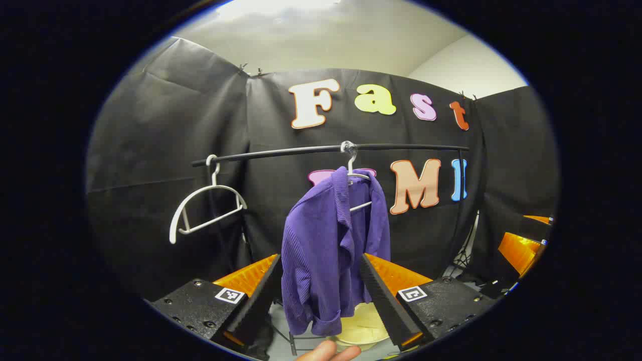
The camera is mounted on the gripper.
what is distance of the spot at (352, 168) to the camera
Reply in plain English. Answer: The spot at (352, 168) sits about 69.5 cm away.
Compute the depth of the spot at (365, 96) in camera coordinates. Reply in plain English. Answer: Somewhere near 71.4 cm.
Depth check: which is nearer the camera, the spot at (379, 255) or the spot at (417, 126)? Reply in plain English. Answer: The spot at (379, 255), by the look of it.
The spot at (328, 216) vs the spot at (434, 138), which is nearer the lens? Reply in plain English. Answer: Should be the spot at (328, 216).
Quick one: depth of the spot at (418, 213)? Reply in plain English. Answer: Looks like 68.2 cm.
